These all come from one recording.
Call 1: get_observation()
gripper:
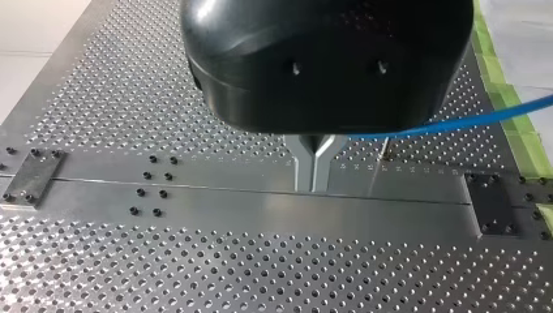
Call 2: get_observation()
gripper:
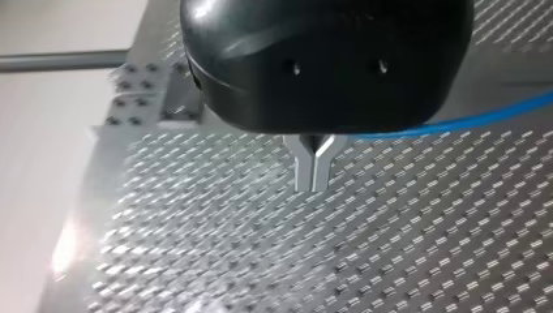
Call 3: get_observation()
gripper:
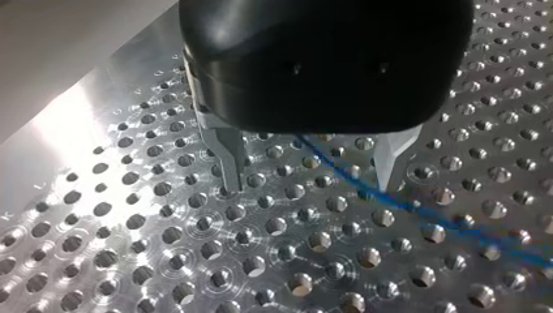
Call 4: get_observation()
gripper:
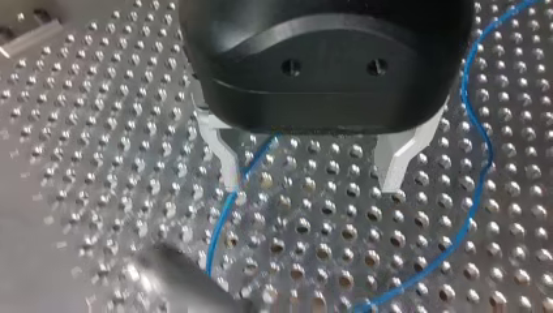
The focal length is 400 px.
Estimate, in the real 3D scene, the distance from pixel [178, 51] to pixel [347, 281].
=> About 8.2 inches, straight-line.
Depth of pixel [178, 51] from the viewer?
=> 12.0 inches, roughly.
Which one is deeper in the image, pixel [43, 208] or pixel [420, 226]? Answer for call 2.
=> Pixel [43, 208] is farther.
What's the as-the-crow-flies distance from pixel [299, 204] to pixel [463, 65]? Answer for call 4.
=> About 6.3 inches apart.
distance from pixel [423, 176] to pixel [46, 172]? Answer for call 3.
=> They're about 7.4 inches apart.
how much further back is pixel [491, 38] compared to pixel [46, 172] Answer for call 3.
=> Roughly 1.4 inches farther from the camera.
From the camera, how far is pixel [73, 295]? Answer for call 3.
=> Around 6.2 inches.
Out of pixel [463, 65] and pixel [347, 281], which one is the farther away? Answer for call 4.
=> I'd go with pixel [463, 65].
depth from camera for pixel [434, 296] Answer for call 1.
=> Pixel [434, 296] sits about 17.9 inches away.
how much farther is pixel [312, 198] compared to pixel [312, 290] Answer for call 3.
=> I'd say 1.1 inches.
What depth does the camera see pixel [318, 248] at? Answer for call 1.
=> Around 19.3 inches.
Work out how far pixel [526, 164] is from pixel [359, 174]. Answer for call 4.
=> My estimate is 4.2 inches.
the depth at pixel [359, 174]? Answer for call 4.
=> I'd estimate 10.1 inches.
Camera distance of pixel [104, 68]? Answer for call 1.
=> Roughly 28.1 inches from the viewpoint.
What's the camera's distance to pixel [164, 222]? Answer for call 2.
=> Estimated at 16.3 inches.
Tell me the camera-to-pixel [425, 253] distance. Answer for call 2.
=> The depth is 14.0 inches.
